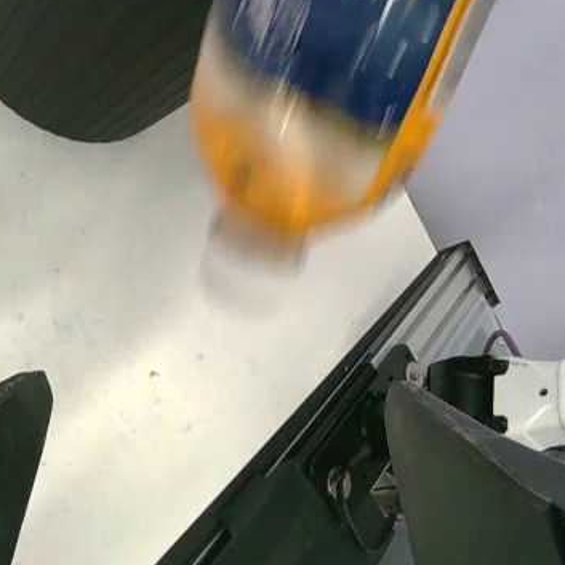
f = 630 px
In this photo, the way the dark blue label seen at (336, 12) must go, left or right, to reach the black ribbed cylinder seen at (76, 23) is left.
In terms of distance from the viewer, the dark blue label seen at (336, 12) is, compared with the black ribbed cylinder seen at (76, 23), closer.
